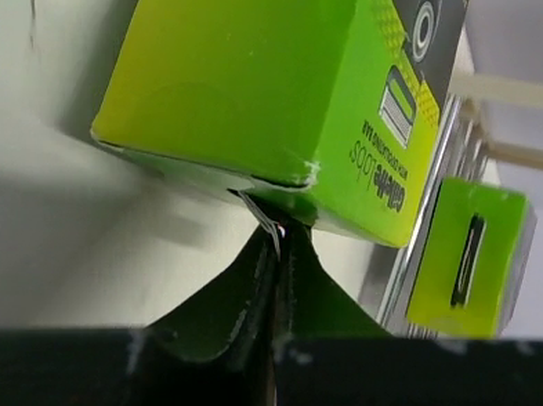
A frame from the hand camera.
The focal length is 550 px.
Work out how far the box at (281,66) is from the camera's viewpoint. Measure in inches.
Looks like 4.3 in.

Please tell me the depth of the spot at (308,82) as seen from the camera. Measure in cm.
The depth is 10.6 cm.

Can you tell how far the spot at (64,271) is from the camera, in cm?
Its depth is about 14.3 cm.

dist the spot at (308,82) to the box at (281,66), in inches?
Around 0.3 in.

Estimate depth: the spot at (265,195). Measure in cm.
Maybe 12.4 cm.

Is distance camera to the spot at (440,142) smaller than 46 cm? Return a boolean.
True

